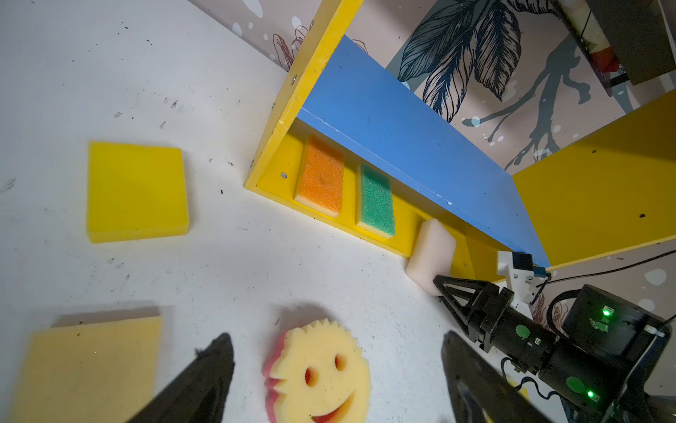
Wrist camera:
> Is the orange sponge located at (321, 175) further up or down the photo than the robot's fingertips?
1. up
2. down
1
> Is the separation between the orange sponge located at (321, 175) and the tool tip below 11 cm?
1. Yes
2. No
2
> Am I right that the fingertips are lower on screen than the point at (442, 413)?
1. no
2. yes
1
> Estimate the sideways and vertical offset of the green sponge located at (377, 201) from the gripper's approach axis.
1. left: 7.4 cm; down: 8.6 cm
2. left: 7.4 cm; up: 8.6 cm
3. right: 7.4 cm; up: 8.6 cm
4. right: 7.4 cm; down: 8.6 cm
4
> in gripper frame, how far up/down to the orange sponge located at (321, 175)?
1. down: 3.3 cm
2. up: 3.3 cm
1
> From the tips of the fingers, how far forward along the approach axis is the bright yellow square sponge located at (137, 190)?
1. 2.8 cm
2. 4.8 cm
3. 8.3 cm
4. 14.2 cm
4
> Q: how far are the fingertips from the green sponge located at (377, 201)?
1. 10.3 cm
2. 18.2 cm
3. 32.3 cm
3
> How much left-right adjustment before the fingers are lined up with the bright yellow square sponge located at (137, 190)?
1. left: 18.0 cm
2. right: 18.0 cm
1
